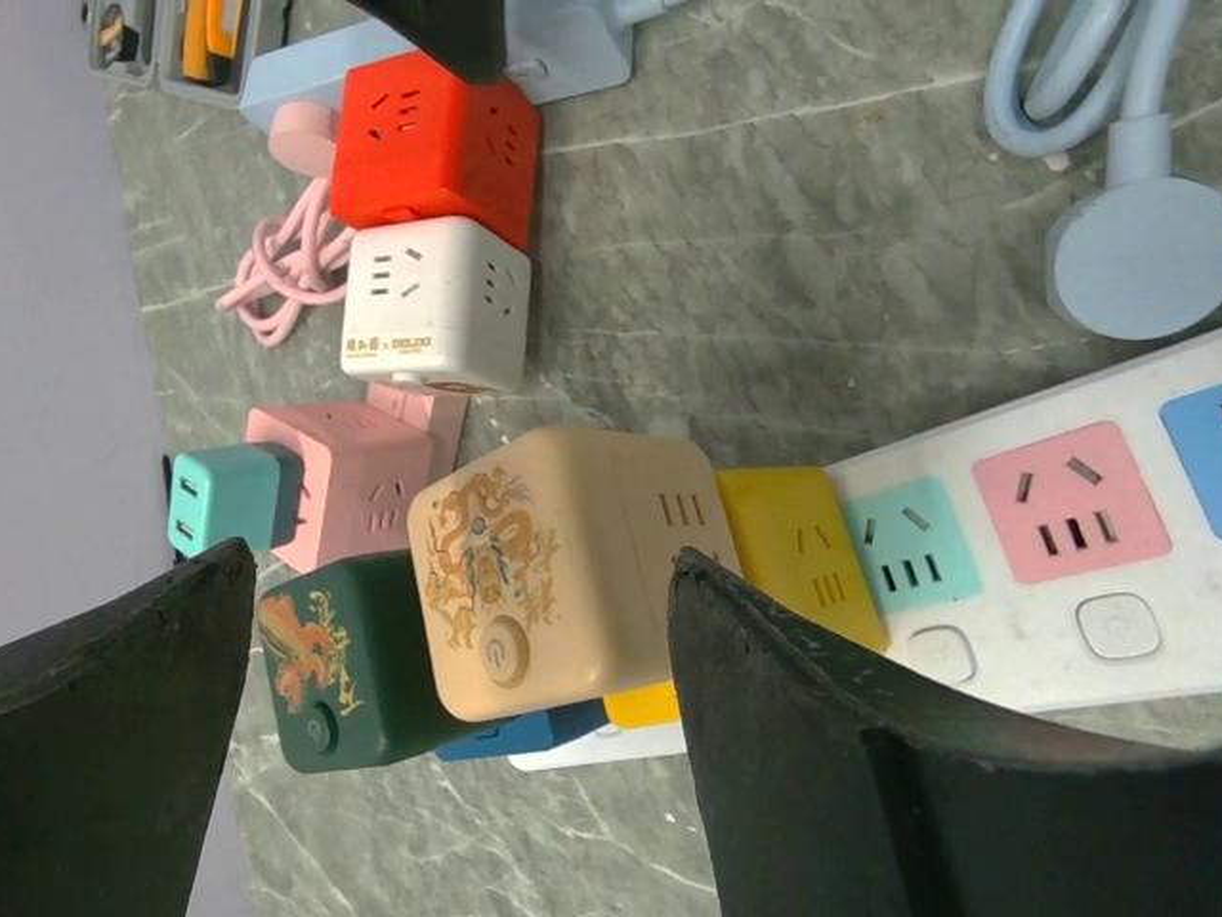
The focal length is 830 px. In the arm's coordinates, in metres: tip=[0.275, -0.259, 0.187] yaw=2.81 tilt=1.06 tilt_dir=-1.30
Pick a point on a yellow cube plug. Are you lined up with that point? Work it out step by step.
Yellow cube plug: at (804, 554)
Spot straight below the gripper: (560, 542)
Gap right in the picture ≈ 0.012 m
Gap up in the picture ≈ -0.013 m
Picture right, in the arm's axes = (cos(yaw), sin(yaw)) = (cos(2.81), sin(2.81)) = (-0.946, 0.326)
Picture up, in the arm's axes = (-sin(yaw), cos(yaw)) = (-0.326, -0.946)
Move = gap right * picture right + gap up * picture up = 0.012 * (-0.946, 0.326) + (-0.013) * (-0.326, -0.946) = (-0.007, 0.016) m
New position = tip + move = (0.275, -0.259) + (-0.007, 0.016) = (0.268, -0.243) m
Length of the move = sqrt((-0.007)^2 + 0.016^2) = 0.017 m
Lined up (within 0.02 m)? 0.017 < 0.02, so yes
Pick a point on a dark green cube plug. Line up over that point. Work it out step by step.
Dark green cube plug: at (335, 660)
Spot straight below the gripper: (560, 542)
Gap right in the picture ≈ -0.080 m
Gap up in the picture ≈ -0.043 m
Picture right, in the arm's axes = (cos(yaw), sin(yaw)) = (cos(2.81), sin(2.81)) = (-0.946, 0.326)
Picture up, in the arm's axes = (-sin(yaw), cos(yaw)) = (-0.326, -0.946)
Move = gap right * picture right + gap up * picture up = -0.080 * (-0.946, 0.326) + (-0.043) * (-0.326, -0.946) = (0.090, 0.015) m
New position = tip + move = (0.275, -0.259) + (0.090, 0.015) = (0.365, -0.244) m
Length of the move = sqrt(0.090^2 + 0.015^2) = 0.091 m
Lined up already (within 0.02 m)? 0.091 >= 0.02, so no
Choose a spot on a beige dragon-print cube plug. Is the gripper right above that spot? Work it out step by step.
Beige dragon-print cube plug: at (566, 575)
Spot straight below the gripper: (560, 542)
Gap right in the picture ≈ 0.002 m
Gap up in the picture ≈ -0.007 m
Picture right, in the arm's axes = (cos(yaw), sin(yaw)) = (cos(2.81), sin(2.81)) = (-0.946, 0.326)
Picture up, in the arm's axes = (-sin(yaw), cos(yaw)) = (-0.326, -0.946)
Move = gap right * picture right + gap up * picture up = 0.002 * (-0.946, 0.326) + (-0.007) * (-0.326, -0.946) = (0.000, 0.007) m
New position = tip + move = (0.275, -0.259) + (0.000, 0.007) = (0.275, -0.252) m
Length of the move = sqrt(0.000^2 + 0.007^2) = 0.007 m
Lined up (within 0.02 m)? 0.007 < 0.02, so yes
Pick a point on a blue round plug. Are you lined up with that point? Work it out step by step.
Blue round plug: at (1148, 249)
Spot straight below the gripper: (560, 542)
Gap right in the picture ≈ 0.077 m
Gap up in the picture ≈ 0.064 m
Picture right, in the arm's axes = (cos(yaw), sin(yaw)) = (cos(2.81), sin(2.81)) = (-0.946, 0.326)
Picture up, in the arm's axes = (-sin(yaw), cos(yaw)) = (-0.326, -0.946)
Move = gap right * picture right + gap up * picture up = 0.077 * (-0.946, 0.326) + 0.064 * (-0.326, -0.946) = (-0.094, -0.035) m
New position = tip + move = (0.275, -0.259) + (-0.094, -0.035) = (0.181, -0.294) m
Length of the move = sqrt((-0.094)^2 + (-0.035)^2) = 0.100 m
Lined up (within 0.02 m)? 0.100 >= 0.02, so no
